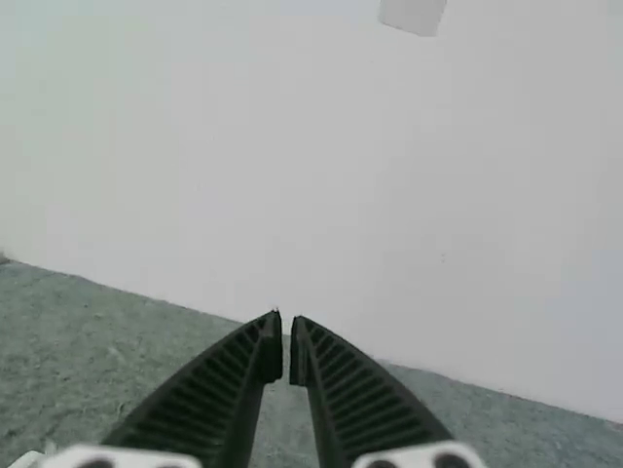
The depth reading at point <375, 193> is 412 millimetres.
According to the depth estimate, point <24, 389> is 314 millimetres from the camera.
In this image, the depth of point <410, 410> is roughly 90 millimetres.
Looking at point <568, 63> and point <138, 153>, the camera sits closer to point <568, 63>.
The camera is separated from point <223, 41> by 402 millimetres.
